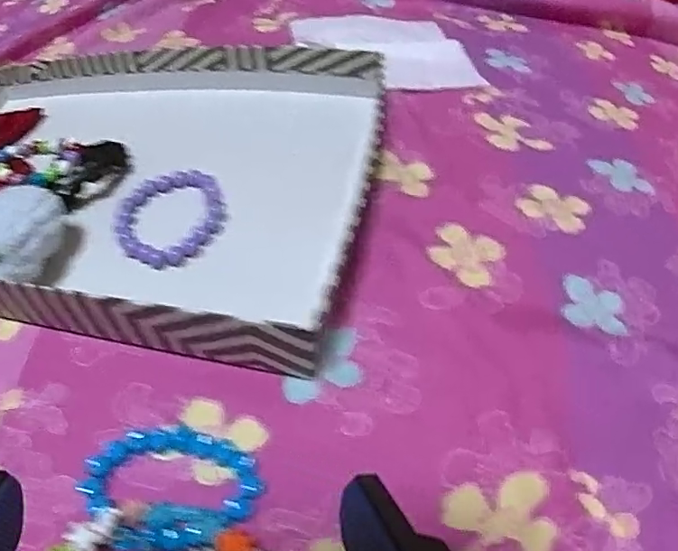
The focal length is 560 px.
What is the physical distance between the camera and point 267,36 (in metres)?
0.450

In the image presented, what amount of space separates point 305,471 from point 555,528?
0.101m

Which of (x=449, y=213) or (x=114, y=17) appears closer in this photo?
(x=449, y=213)

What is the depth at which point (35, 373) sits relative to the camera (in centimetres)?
22.7

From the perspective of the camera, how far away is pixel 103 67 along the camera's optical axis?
14.92 inches

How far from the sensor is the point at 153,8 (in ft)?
1.660

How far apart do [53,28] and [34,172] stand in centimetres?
28.1

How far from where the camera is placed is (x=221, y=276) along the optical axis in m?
0.264

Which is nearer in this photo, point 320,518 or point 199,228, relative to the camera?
point 320,518

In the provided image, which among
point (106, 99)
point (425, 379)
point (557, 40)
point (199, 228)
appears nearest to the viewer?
point (425, 379)

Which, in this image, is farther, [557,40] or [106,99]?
[557,40]

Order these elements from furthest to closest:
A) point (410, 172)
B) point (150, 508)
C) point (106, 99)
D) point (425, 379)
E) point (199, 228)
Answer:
1. point (106, 99)
2. point (410, 172)
3. point (199, 228)
4. point (425, 379)
5. point (150, 508)

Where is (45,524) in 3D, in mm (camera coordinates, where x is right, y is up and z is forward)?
(-112, -99, 179)

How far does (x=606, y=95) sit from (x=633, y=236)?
0.165m

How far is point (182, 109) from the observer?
368 millimetres

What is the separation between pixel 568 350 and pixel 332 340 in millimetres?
109

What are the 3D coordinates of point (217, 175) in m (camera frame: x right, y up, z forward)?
(-0.070, 0.059, 0.316)

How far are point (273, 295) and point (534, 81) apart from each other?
0.286m

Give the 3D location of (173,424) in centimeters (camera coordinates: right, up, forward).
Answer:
(-6.6, -6.1, 21.2)

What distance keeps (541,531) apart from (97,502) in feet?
0.557

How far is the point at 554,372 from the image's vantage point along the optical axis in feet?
0.745

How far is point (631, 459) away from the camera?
0.660 ft

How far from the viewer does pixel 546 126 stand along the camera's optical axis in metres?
0.356
